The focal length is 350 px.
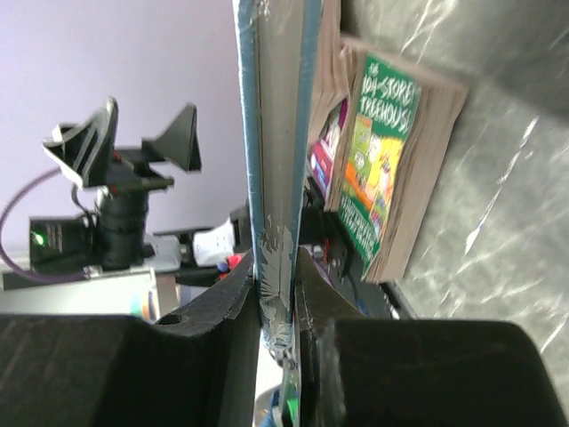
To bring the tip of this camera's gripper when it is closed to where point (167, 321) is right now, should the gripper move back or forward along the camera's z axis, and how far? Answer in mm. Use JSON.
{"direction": "back", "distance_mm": 79}

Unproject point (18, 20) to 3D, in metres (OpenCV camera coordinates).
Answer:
(-0.428, -0.300, 0.542)

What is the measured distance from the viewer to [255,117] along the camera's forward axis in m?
0.068

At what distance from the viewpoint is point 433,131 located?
269 millimetres

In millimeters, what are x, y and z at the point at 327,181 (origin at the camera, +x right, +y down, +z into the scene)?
(48, -40, 468)

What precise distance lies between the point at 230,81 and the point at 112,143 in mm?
409

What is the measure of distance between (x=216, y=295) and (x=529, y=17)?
0.789 ft

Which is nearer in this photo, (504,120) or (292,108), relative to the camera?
(292,108)

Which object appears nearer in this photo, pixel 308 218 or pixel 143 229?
pixel 143 229

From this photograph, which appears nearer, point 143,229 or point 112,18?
point 143,229

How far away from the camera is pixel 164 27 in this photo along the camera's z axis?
1.961 feet

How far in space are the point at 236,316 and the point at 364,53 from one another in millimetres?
343

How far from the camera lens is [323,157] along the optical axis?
0.486 metres

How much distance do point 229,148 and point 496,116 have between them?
2.000 feet

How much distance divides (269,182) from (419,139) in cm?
22.6

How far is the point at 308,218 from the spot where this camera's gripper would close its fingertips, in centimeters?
38.8

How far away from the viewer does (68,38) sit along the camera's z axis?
571 millimetres

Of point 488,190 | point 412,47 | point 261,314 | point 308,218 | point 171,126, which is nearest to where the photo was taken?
point 261,314

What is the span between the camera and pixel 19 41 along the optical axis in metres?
0.558

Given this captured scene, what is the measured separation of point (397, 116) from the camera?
0.298 metres

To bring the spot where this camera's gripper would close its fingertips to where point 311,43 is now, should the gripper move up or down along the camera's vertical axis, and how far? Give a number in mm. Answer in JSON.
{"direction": "up", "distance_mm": 47}

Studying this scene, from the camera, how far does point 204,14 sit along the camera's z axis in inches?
23.69

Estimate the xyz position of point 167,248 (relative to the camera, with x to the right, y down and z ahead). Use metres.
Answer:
(-0.222, 0.066, 0.625)

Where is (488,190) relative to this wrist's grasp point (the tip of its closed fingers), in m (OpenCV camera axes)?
(0.145, -0.033, 0.096)

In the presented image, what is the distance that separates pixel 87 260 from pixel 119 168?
0.119 m

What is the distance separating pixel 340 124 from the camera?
0.416 meters

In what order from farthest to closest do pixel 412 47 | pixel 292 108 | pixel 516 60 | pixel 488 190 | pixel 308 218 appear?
pixel 308 218
pixel 412 47
pixel 488 190
pixel 516 60
pixel 292 108
